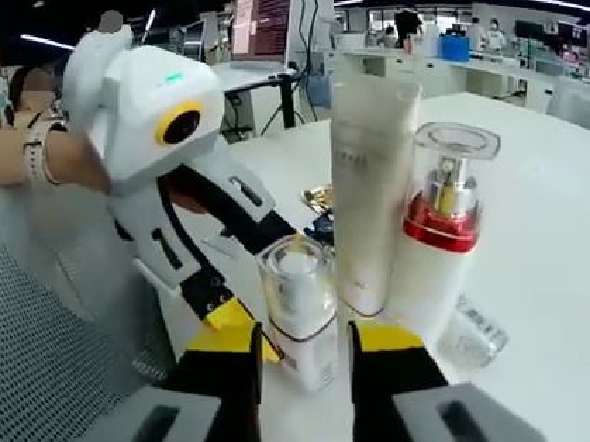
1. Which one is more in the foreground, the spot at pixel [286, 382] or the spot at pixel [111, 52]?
The spot at pixel [111, 52].
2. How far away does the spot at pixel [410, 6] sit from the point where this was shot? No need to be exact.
4344 millimeters.
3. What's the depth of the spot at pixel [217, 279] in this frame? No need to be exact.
155 millimeters.
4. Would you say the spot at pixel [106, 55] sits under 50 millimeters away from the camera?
No.
